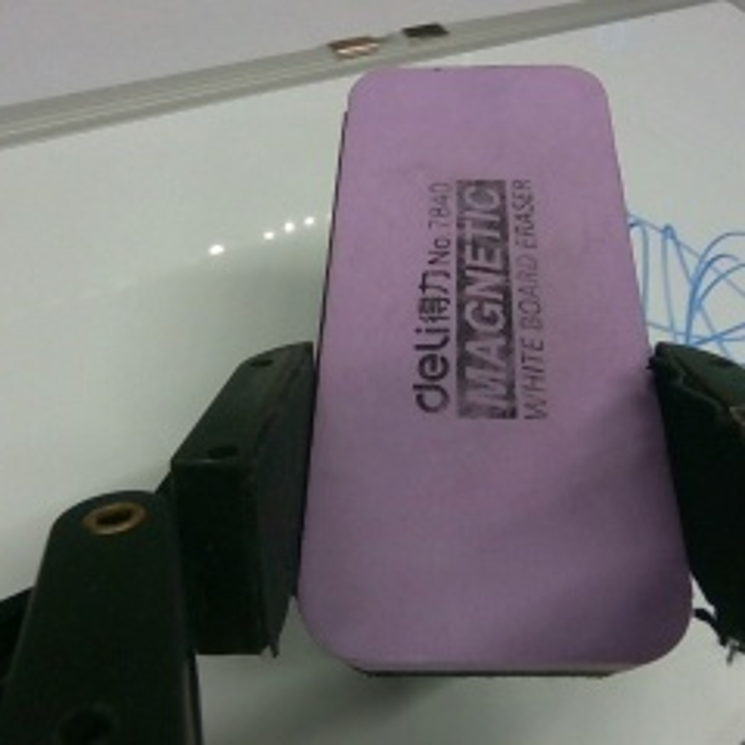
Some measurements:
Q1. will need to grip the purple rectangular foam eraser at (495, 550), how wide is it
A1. About 4.7 cm

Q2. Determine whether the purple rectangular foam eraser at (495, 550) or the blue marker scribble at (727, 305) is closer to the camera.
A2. The purple rectangular foam eraser

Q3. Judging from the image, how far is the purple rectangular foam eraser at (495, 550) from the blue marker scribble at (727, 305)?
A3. About 16.3 cm

